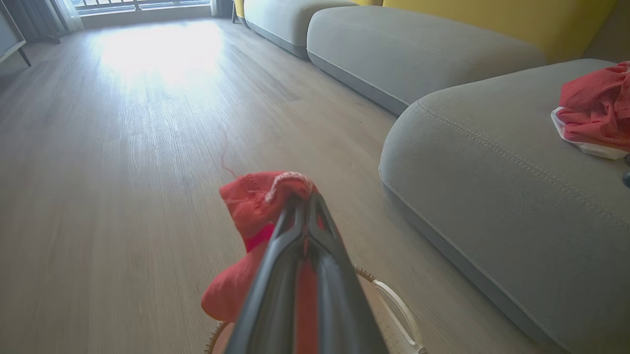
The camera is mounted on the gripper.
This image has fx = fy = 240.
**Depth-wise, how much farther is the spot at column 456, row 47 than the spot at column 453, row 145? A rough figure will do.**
The additional distance from the camera to the spot at column 456, row 47, beyond the spot at column 453, row 145, is 0.37 meters.

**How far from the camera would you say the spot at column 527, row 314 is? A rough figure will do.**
Along the camera's viewing axis, the spot at column 527, row 314 is 0.41 meters out.

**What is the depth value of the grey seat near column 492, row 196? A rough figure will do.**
The grey seat near column 492, row 196 is at a depth of 0.41 meters.

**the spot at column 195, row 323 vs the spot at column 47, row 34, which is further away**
Checking the spot at column 195, row 323 against the spot at column 47, row 34, the farther from the camera turns out to be the spot at column 47, row 34.

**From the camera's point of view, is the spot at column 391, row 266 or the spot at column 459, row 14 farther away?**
In this photo, of the spot at column 459, row 14 and the spot at column 391, row 266, the more distant one is the spot at column 459, row 14.

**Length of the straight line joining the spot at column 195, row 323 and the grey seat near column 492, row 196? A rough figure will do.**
distance from the spot at column 195, row 323 to the grey seat near column 492, row 196 is roughly 0.63 meters

